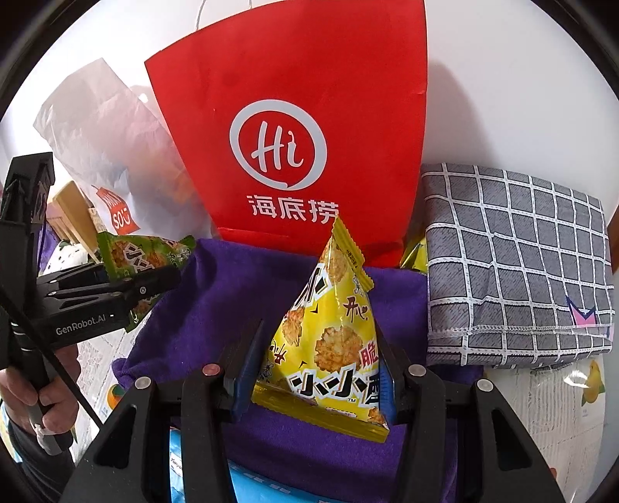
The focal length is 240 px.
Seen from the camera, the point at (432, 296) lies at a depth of 19.3 cm.
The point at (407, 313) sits 22.3 cm from the camera.
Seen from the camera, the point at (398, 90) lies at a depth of 11.5 cm.
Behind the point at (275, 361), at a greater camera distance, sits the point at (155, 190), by 14.6 cm.
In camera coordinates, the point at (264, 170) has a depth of 19.4 cm.
